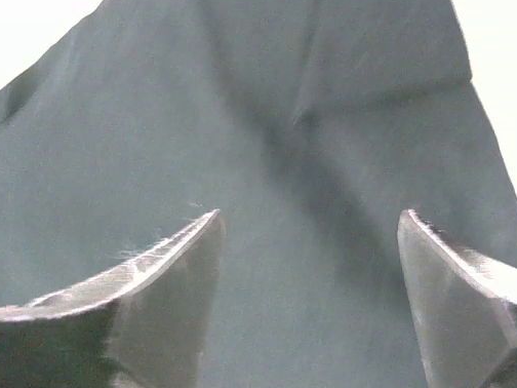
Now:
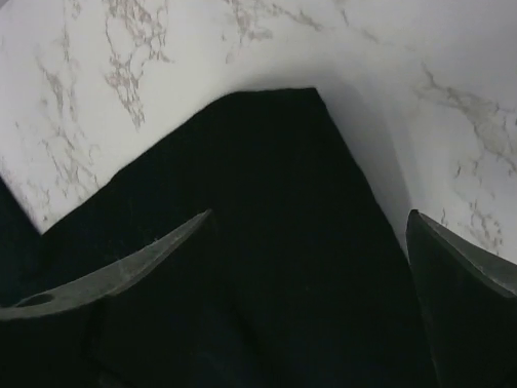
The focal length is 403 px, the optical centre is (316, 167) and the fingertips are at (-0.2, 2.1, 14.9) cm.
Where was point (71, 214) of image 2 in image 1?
[45, 56]
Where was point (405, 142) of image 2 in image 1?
out of view
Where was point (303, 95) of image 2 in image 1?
out of view
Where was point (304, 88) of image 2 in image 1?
out of view
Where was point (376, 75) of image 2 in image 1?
out of view
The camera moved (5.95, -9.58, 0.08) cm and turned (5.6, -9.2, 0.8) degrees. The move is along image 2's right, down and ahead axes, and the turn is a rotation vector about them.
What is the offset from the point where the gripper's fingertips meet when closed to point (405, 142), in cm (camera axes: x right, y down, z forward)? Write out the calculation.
In image 1: out of view, so can't triangulate
Depth by eye: about 17.7 cm
Right of the camera = (x - centre x) * depth / focal length = (405 - 316) * 17.7 / 403 = 3.9 cm
Down from the camera = (y - centre y) * depth / focal length = (142 - 167) * 17.7 / 403 = -1.1 cm
Offset = (right, down, depth) - fingertips = (3.9, -1.1, 17.7) - (-0.2, 2.1, 14.9) = (4.1, -3.2, 2.8) cm
If I closed now, would that point be between the fingertips? no
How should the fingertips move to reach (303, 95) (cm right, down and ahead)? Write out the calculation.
In image 1: out of view, so can't triangulate
Depth by eye: about 19.4 cm
Right of the camera = (x - centre x) * depth / focal length = (303 - 316) * 19.4 / 403 = -0.6 cm
Down from the camera = (y - centre y) * depth / focal length = (95 - 167) * 19.4 / 403 = -3.5 cm
Offset = (right, down, depth) - fingertips = (-0.6, -3.5, 19.4) - (-0.2, 2.1, 14.9) = (-0.4, -5.6, 4.5) cm
If I closed now, would that point be between the fingertips? no
